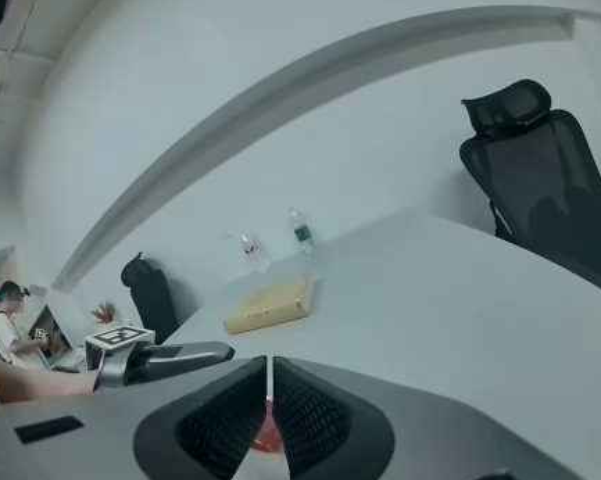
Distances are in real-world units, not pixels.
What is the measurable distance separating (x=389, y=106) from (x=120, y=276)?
195.4 centimetres

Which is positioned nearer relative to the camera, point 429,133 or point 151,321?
point 429,133

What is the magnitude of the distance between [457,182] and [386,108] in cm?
44.6

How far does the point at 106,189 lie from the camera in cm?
89.8

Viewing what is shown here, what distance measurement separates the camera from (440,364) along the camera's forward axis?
187 millimetres

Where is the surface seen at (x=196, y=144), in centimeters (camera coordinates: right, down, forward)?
(-49.4, -47.6, 91.0)

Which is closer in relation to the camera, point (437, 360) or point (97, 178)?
point (437, 360)

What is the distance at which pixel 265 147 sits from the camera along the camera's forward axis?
0.912 metres

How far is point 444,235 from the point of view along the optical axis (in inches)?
18.84

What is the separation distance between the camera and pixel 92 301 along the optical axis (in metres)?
1.345

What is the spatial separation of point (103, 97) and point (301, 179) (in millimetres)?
1253

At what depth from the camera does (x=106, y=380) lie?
0.357 ft

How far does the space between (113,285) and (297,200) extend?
1.568 meters

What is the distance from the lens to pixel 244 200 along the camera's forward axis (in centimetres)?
97.8

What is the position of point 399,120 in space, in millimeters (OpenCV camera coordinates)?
(430, -516, 822)

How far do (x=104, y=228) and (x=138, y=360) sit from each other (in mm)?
1542

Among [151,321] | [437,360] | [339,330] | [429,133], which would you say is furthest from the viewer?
[151,321]

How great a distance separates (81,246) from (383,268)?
1885 millimetres

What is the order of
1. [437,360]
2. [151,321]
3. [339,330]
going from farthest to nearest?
[151,321]
[339,330]
[437,360]

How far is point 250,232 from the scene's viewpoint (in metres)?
1.012

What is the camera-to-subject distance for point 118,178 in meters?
0.874

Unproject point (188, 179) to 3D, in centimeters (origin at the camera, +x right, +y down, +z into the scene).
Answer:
(-57.6, -32.6, 98.4)

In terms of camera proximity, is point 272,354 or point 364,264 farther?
point 364,264
